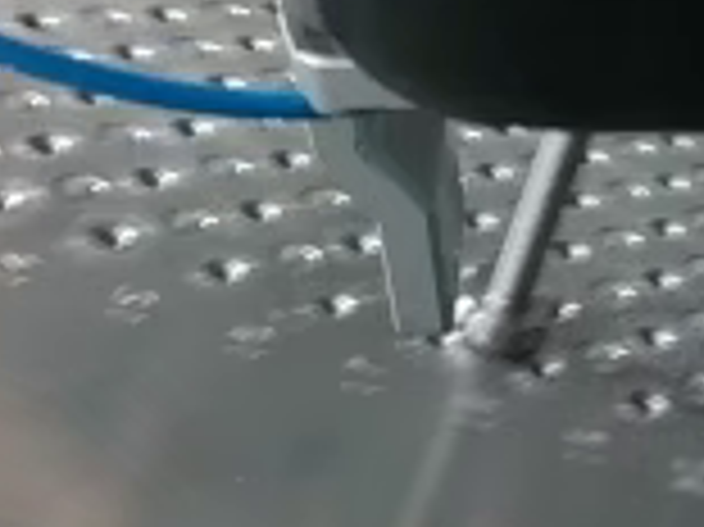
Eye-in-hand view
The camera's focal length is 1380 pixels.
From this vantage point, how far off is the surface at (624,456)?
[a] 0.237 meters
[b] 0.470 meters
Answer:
a
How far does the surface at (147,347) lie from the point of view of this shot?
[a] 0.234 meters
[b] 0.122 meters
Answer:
a
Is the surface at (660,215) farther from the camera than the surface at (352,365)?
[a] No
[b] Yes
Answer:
b
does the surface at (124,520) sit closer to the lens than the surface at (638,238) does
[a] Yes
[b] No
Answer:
a
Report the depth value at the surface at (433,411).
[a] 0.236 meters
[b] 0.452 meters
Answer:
a
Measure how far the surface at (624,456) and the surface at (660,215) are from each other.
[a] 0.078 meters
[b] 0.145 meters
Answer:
a
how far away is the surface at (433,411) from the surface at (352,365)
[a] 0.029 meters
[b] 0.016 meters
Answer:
b
